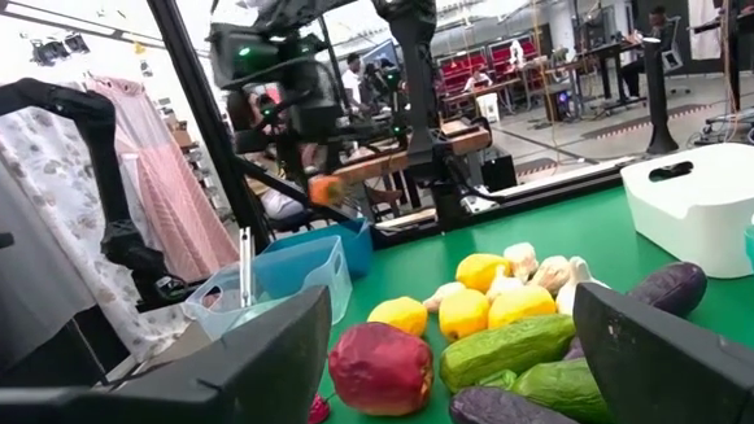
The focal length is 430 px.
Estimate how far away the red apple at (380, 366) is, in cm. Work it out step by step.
Physical span ~ 7.6 cm
Opposite edges: (380, 323), (380, 415)
Span in pixels = 415 - 323 = 92 px
Distance from the camera = focal length * physical span / span in pixels = 430 * 7.6 / 92 = 35.5 cm
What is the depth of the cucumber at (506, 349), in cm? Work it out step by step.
Physical span ~ 3.5 cm
Opposite edges: (500, 328), (513, 370)
Span in pixels = sqrt((513 - 500)**2 + (370 - 328)**2) = 44 px
Distance from the camera = focal length * physical span / span in pixels = 430 * 3.5 / 44 = 34.2 cm
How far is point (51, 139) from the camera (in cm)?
309.0
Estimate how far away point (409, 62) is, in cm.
71.1
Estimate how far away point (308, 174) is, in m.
0.570
